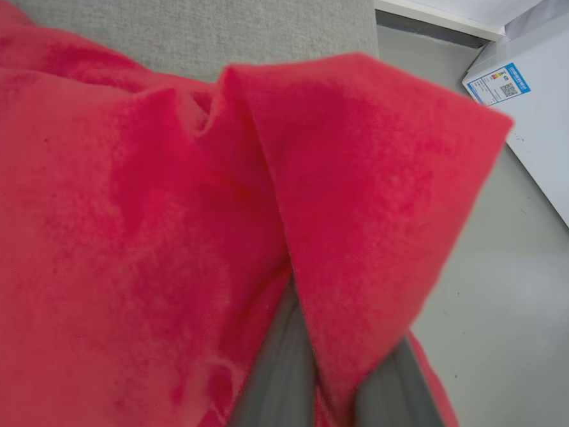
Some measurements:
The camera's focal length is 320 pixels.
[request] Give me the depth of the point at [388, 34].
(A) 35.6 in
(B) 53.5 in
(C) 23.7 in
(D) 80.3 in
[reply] C
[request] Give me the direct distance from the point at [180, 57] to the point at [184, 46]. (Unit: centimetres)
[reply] 0.6 cm
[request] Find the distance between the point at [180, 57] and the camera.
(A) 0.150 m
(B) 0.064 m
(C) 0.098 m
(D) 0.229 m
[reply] A
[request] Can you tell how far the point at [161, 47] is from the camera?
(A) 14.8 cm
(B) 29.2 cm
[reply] A
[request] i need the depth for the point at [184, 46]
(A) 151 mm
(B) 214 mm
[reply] A
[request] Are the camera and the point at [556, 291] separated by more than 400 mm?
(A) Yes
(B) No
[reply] A
